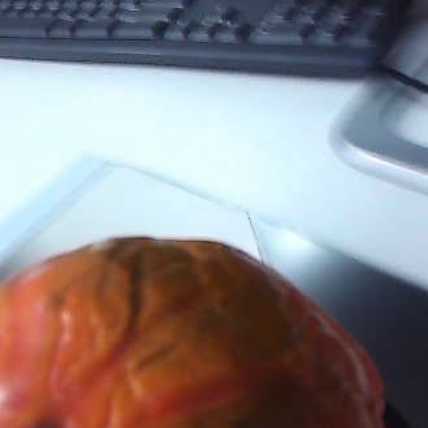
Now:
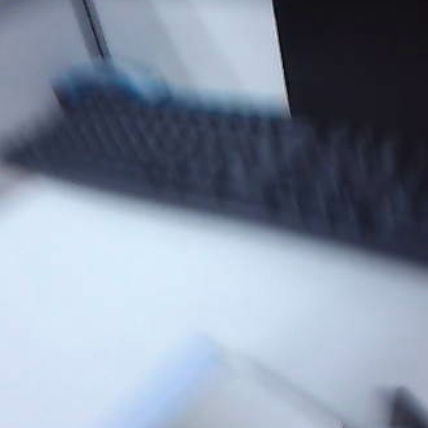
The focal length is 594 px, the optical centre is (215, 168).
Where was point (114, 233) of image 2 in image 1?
[14, 89]
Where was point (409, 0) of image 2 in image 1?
out of view
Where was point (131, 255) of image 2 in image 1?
[30, 105]
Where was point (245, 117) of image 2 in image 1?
out of view
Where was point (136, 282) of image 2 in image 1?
[34, 125]
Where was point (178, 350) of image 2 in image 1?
[71, 172]
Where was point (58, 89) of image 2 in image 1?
out of view
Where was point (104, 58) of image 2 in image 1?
out of view
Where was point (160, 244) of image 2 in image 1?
[58, 92]
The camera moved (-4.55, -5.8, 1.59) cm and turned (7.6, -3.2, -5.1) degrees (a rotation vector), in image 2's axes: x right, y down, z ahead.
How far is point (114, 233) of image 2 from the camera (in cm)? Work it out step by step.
Match in image 1: (14, 89)
Lens distortion: small
With the camera's turn undone = (14, 89) rotated by (-7.6, 3.2, 5.1) degrees = (56, 153)
Disparity in y = 153 − 233 = -80 px
Pixels from centre = 153 − 168 = -15 px
Depth = (focal length × move down − pixels from centre × move ahead) / disparity = (594 × (-5.8) − (-15) × 1.59) / (-80) = (-3445.2 − (-23.85)) / (-80) = -3421.35 / (-80) = 42.8 cm
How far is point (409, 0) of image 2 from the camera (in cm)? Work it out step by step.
Match in image 1: out of view, so can't triangulate
Depth ≈ 25.2 cm
